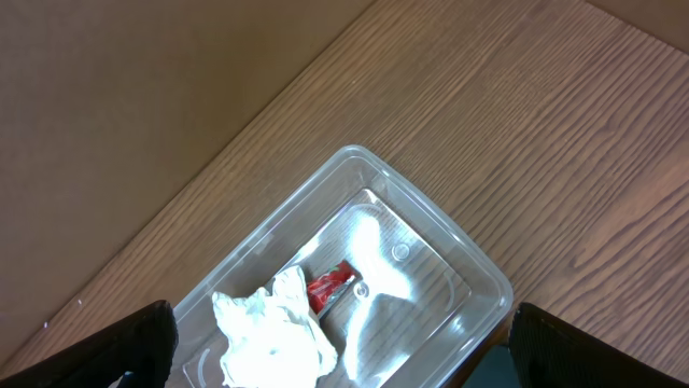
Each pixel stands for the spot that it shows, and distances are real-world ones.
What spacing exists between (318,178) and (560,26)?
1.117ft

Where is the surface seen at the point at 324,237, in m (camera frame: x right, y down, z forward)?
(-0.019, 0.050, 0.393)

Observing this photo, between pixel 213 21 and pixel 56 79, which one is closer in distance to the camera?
pixel 56 79

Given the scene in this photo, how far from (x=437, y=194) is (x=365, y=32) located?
0.235 m

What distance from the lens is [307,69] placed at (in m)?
0.457

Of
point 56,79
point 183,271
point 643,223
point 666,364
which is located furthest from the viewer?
point 183,271

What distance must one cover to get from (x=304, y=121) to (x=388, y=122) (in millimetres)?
105

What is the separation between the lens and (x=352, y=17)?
45.6 centimetres

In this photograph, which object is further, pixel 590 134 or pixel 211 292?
pixel 590 134

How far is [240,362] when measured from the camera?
342 mm

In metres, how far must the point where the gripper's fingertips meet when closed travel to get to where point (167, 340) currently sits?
0.046

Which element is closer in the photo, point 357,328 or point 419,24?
point 357,328

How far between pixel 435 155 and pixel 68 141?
13.78 inches

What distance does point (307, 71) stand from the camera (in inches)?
17.97

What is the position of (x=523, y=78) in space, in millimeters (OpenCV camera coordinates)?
(208, -130, 395)

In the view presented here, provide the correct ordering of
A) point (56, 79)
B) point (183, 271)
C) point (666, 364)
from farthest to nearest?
point (183, 271), point (666, 364), point (56, 79)

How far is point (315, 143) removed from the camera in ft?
1.401

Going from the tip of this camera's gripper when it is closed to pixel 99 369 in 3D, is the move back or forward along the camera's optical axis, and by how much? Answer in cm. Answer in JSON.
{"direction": "back", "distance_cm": 2.8}

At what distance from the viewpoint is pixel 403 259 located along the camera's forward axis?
370 mm

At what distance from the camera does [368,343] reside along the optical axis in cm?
35.5

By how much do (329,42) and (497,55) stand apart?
0.682 ft

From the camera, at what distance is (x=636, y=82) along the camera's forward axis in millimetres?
368

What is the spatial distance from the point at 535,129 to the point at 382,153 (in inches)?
6.59

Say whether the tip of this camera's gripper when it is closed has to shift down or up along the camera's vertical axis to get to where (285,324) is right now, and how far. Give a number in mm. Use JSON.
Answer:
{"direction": "down", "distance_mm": 90}

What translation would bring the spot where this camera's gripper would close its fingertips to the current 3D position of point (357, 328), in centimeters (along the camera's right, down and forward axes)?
(1.7, 10.5, 26.6)

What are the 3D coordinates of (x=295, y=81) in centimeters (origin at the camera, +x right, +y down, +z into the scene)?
(-6.0, -14.5, 45.6)

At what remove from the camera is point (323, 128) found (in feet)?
1.412
